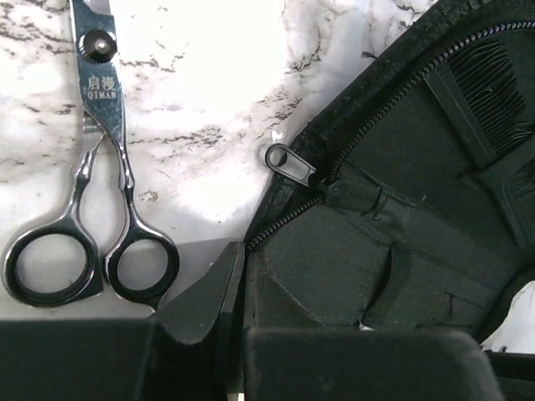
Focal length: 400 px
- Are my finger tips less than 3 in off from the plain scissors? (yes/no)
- no
